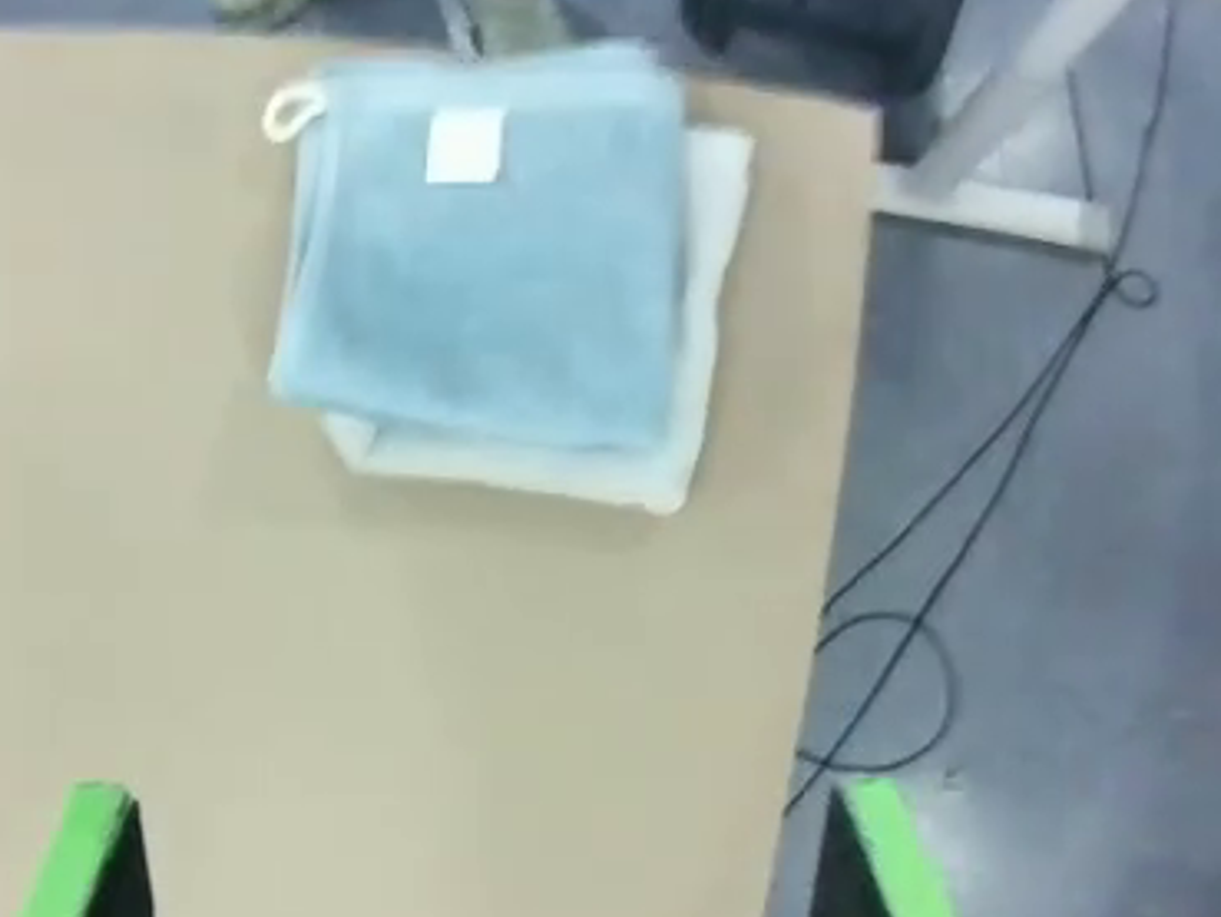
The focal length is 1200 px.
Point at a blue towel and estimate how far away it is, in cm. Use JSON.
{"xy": [504, 312], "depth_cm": 50.4}
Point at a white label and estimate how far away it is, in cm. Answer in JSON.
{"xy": [468, 137], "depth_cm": 52.2}
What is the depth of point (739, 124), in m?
0.542
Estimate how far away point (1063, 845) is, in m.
1.349
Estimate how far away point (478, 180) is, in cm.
51.6
